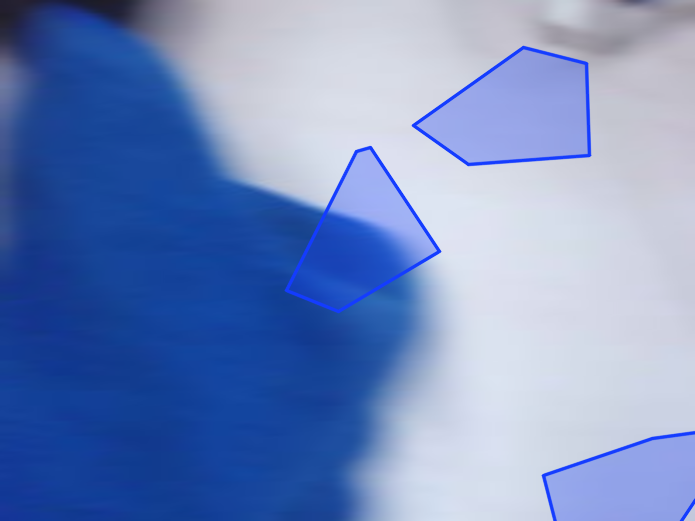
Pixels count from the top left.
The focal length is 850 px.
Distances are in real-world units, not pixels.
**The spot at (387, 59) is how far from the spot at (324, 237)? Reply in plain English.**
The distance from the spot at (324, 237) to the spot at (387, 59) is 133mm.

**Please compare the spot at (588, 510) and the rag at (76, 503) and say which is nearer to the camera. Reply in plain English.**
Of the rag at (76, 503) and the spot at (588, 510), the one nearer the lens is the rag at (76, 503).

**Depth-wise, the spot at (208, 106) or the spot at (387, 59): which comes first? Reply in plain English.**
Comparing the spot at (208, 106) and the spot at (387, 59), the smaller distance from the camera belongs to the spot at (208, 106).

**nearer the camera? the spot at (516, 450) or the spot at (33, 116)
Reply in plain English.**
Of the spot at (516, 450) and the spot at (33, 116), nearest the camera position is the spot at (33, 116).

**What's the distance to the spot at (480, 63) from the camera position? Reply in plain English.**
The spot at (480, 63) has a depth from the camera of 379mm.

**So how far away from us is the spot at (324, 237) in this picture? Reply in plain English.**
The estimated depth of the spot at (324, 237) from the camera is 251mm.

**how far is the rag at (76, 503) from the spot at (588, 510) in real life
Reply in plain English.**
Measured in 3D, the distance from the spot at (588, 510) to the rag at (76, 503) is 141mm.

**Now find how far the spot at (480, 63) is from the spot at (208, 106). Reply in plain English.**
The vector from the spot at (208, 106) to the spot at (480, 63) has a length of 133mm.

